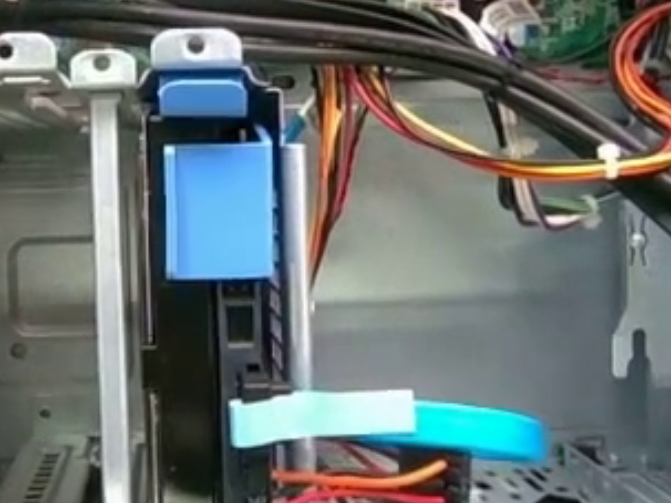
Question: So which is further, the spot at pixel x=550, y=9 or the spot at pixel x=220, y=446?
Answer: the spot at pixel x=550, y=9

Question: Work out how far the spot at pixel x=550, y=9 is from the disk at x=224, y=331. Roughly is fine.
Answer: ~8 inches

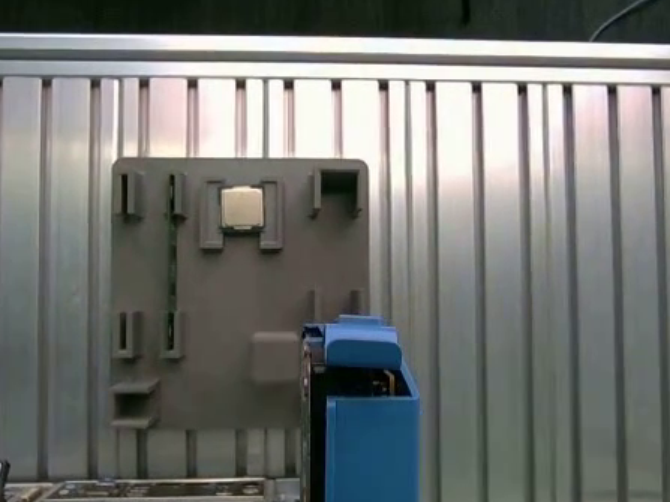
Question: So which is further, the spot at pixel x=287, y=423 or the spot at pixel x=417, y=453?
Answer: the spot at pixel x=287, y=423

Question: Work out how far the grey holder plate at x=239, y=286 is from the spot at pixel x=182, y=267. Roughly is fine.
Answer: ~2 inches

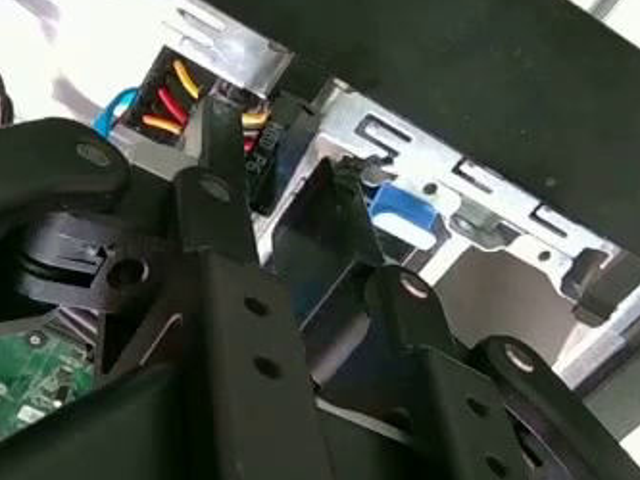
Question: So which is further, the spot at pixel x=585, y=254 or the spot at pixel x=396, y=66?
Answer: the spot at pixel x=585, y=254

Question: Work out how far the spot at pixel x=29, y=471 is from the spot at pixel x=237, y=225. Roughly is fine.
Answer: ~2 inches

